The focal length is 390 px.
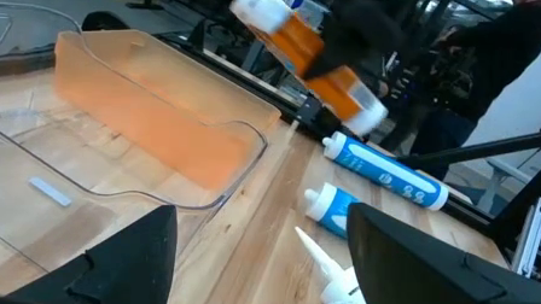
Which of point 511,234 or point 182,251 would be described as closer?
point 182,251

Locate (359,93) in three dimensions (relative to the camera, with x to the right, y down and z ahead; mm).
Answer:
(99, -66, 456)

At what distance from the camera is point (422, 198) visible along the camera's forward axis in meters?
0.70

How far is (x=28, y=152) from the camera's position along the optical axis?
1.043 feet

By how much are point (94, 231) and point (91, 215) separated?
0.058 feet

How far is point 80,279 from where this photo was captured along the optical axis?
62 millimetres

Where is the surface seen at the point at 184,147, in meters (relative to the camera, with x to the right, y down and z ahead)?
(-0.096, -0.005, 0.427)

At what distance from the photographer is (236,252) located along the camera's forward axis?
36.5cm

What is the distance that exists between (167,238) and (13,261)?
0.22m

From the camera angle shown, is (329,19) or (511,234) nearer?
(329,19)

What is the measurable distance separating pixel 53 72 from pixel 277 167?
0.33 metres

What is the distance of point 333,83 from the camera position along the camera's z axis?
445mm

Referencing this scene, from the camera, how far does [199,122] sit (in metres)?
0.41

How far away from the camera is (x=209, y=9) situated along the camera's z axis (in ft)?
11.40

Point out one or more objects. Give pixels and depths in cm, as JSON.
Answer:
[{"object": "table", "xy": [251, 224], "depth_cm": 41.7}]

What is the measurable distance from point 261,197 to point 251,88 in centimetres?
38.6

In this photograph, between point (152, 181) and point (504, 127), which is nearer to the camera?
point (152, 181)

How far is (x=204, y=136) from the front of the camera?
41.6cm
